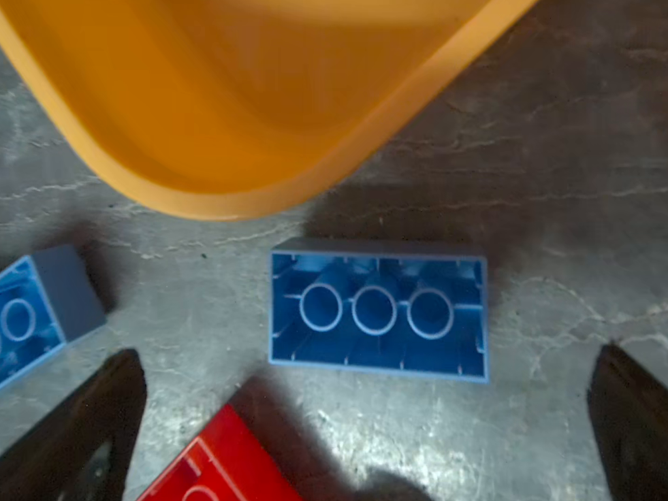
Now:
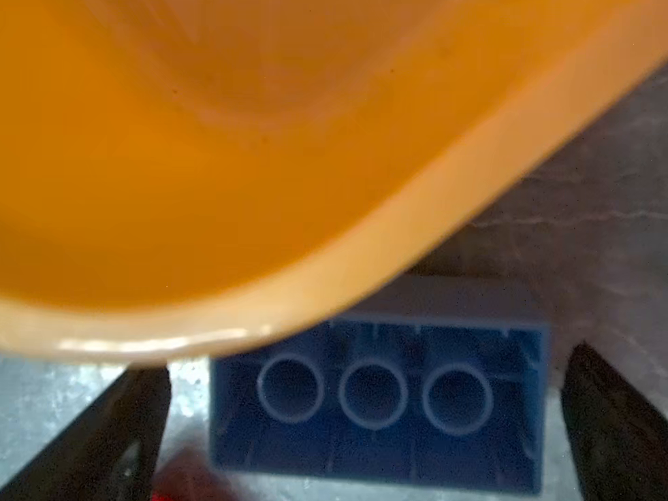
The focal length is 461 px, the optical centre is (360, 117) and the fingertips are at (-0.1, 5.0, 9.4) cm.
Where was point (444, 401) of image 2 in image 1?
[421, 315]
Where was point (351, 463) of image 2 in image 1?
[361, 360]
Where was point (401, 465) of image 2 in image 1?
[394, 362]
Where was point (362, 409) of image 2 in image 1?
[367, 322]
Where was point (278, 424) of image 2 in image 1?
[313, 332]
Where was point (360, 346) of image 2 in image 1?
[365, 277]
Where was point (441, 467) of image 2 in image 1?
[421, 363]
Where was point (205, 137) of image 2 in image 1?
[268, 147]
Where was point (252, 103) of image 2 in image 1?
[299, 125]
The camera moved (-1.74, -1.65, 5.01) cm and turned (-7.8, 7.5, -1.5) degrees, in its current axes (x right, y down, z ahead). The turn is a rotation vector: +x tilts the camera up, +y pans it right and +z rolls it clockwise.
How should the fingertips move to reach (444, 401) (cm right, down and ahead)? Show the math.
In image 1: (421, 315)
Lens distortion: small
With the camera's turn undone = (421, 315) rotated by (7.8, -7.5, 1.5) degrees = (355, 244)
Parallax in y = 244 - 401 = -157 px
Pixels from centre = 244 - 117 = 127 px
Depth = (focal length * move down - pixels from centre * move ahead) / parallax = (461 * (-1.65) - 127 * 5.01) / (-157) = (-760.65 - 636.27) / (-157) = -1396.92 / (-157) = 8.9 cm
Right of the camera ≈ 1.6 cm
Down from the camera ≈ 5.2 cm
Offset = (right, down, depth) - fingertips = (1.6, 5.2, 8.9) - (-0.1, 5.0, 9.4) = (1.7, 0.2, -0.5) cm
Is that point where the fingertips would close? yes
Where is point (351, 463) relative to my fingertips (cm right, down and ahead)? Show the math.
In image 1: (361, 360)
Lens distortion: small
With the camera's turn undone = (361, 360) rotated by (7.8, -7.5, 1.5) degrees = (297, 286)
Parallax in y = 286 - 463 = -177 px
Pixels from centre = 286 - 117 = 169 px
Depth = (focal length * move down - pixels from centre * move ahead) / parallax = (461 * (-1.65) - 169 * 5.01) / (-177) = (-760.65 - 846.69) / (-177) = -1607.34 / (-177) = 9.1 cm
Right of the camera ≈ -0.2 cm
Down from the camera ≈ 6.4 cm
Offset = (right, down, depth) - fingertips = (-0.2, 6.4, 9.1) - (-0.1, 5.0, 9.4) = (-0.1, 1.4, -0.3) cm
Is that point where the fingertips would close? maybe
